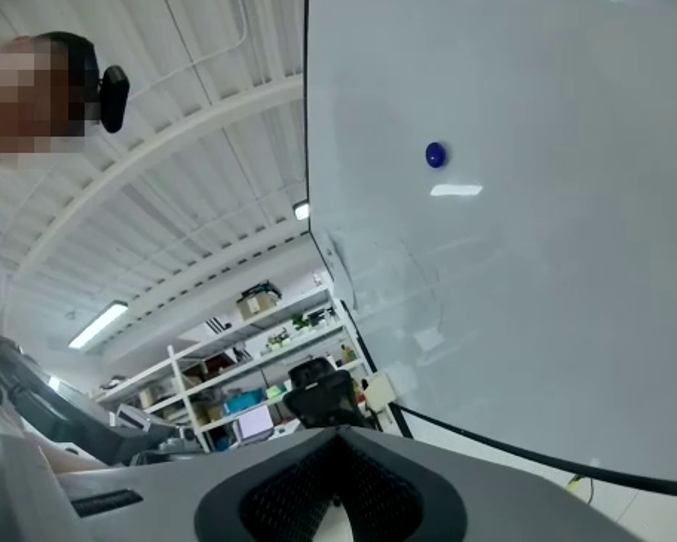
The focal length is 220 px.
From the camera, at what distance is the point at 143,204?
1.923 m

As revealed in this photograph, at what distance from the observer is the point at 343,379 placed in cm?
160.7

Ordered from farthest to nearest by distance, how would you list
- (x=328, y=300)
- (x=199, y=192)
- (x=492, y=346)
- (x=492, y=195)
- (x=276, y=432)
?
(x=328, y=300)
(x=199, y=192)
(x=276, y=432)
(x=492, y=346)
(x=492, y=195)

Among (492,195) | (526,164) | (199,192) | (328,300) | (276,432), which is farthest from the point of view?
(328,300)

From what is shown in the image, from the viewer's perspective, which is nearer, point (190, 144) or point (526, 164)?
point (526, 164)

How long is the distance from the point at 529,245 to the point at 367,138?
0.353m

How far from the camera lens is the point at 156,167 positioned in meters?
1.706

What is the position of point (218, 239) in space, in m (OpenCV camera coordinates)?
(-1.715, -0.487, 3.042)

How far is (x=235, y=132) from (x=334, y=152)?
1.857 meters

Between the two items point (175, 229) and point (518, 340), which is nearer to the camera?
point (518, 340)

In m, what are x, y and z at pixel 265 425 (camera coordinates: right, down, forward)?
(-0.766, 1.565, 1.898)

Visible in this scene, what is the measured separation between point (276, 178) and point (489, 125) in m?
2.747

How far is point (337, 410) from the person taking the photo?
1.568 metres

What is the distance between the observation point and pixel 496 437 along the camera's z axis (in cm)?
32.4

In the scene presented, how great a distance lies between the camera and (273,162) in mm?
2390

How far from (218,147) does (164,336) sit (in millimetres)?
3486

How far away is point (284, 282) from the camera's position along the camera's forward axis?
419.4 cm

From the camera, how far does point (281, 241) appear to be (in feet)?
12.205

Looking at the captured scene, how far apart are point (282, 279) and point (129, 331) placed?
324.7 cm

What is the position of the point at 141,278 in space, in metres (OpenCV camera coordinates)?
(-2.938, 0.010, 2.729)

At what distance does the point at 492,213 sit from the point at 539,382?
0.791 feet

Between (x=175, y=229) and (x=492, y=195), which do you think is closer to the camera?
(x=492, y=195)

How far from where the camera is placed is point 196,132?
1.505 metres
